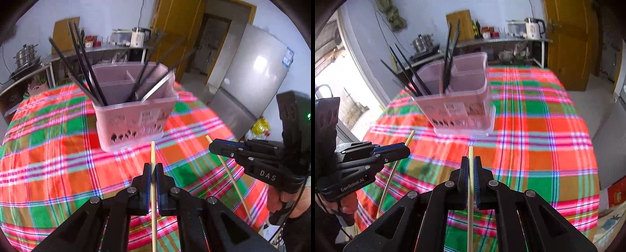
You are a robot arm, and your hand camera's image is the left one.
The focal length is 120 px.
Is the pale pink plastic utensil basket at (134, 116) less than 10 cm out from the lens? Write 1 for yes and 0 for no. 0
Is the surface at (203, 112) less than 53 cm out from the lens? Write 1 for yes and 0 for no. 1
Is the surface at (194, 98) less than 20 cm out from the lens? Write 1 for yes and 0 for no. 0
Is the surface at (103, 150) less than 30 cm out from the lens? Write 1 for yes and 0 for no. 1
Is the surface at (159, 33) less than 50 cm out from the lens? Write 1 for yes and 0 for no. 0
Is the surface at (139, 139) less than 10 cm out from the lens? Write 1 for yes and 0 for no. 0
